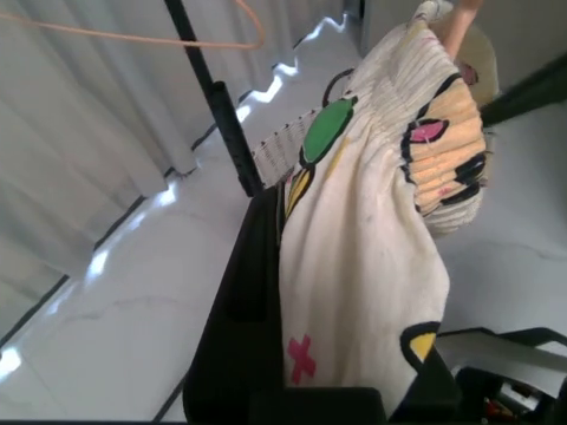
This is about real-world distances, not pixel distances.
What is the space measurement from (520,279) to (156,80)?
4.222 feet

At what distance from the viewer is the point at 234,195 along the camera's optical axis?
1454 millimetres

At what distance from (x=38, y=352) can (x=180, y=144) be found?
33.79 inches

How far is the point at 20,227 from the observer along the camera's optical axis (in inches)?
45.31

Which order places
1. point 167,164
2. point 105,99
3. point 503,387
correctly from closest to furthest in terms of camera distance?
1. point 503,387
2. point 105,99
3. point 167,164

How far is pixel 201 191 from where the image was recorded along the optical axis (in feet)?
4.871

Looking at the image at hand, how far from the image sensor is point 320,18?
176.4 centimetres

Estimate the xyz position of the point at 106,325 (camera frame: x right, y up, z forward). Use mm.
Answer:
(-586, -375, 1245)

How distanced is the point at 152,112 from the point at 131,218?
424 mm

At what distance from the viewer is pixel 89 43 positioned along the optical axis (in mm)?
1065

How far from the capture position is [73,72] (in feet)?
3.590

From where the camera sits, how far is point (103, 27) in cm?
105.0

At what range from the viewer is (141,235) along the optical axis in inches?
55.72

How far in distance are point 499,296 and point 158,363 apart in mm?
1016

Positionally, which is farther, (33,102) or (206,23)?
(206,23)

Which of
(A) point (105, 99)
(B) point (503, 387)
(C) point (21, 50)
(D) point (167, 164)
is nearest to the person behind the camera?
(B) point (503, 387)

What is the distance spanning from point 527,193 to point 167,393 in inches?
50.61

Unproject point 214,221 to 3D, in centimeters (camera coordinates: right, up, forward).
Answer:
(-25.4, -3.3, 140.3)

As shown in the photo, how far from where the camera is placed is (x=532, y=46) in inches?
54.32

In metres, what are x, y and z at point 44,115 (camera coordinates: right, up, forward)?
(-0.711, 0.290, 1.107)

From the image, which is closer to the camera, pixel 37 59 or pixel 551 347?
pixel 551 347

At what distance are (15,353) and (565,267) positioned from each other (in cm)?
173.3

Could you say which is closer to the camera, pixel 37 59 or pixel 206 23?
pixel 37 59
